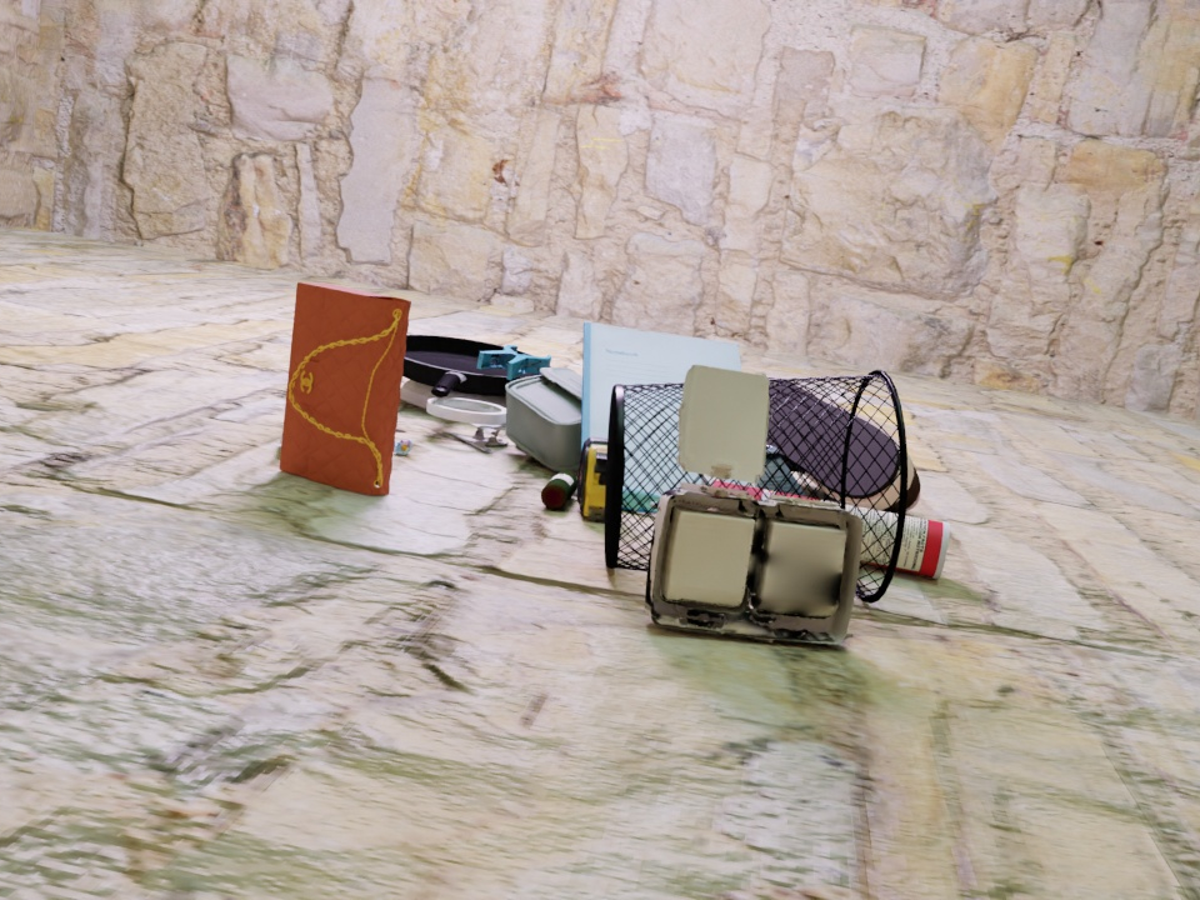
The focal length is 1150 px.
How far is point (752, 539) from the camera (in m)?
0.78
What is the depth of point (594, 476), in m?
1.04
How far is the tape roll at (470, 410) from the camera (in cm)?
130.7
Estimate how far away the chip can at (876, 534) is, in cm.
103.7
